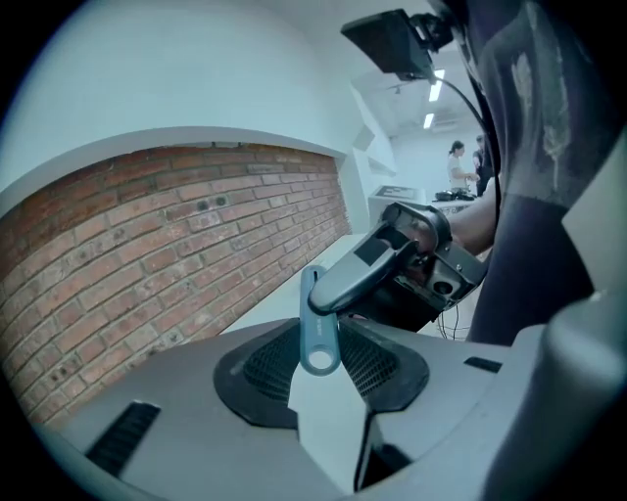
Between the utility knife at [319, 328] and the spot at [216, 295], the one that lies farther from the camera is the spot at [216, 295].
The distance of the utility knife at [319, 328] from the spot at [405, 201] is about 5.7 in.
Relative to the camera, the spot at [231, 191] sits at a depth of 20.1 in.
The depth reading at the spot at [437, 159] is 144.5 in.
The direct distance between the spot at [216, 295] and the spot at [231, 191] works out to 15.5 in.
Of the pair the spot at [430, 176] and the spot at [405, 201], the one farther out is the spot at [430, 176].
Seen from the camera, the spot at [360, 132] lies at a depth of 38.6 in.
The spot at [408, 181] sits 173.8 in from the camera.
